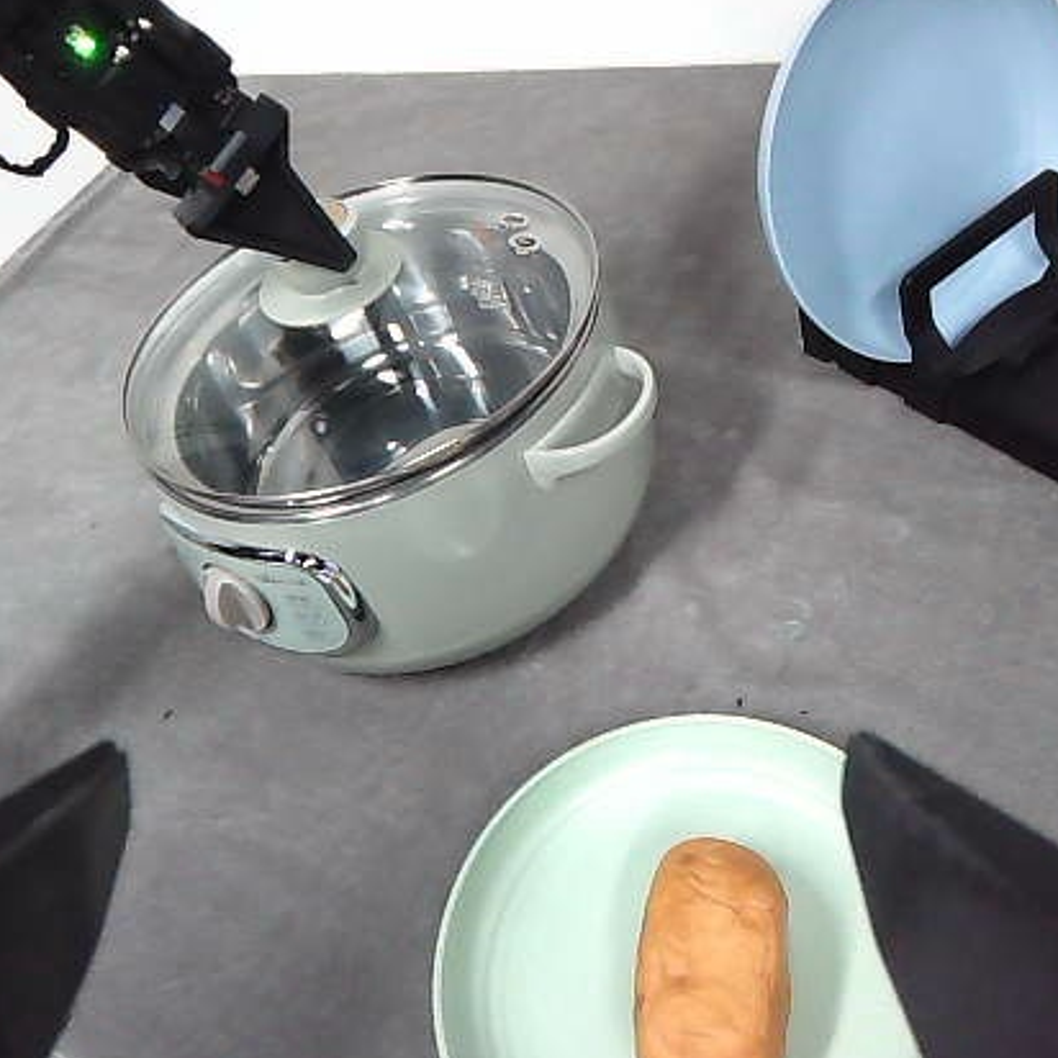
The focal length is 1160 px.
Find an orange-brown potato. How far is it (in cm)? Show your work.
Pixel: (712, 956)
Opposite edges: (638, 970), (787, 970)
Apparent size = 787 - 638 = 149 px
Actual size ≈ 5.1 cm
Depth = focal length × actual size / apparent size = 1160 × 5.1 / 149 = 39.7 cm
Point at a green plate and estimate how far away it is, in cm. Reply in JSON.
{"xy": [543, 923], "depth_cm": 46.9}
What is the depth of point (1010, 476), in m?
0.557
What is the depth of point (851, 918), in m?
0.438
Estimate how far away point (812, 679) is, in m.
0.516
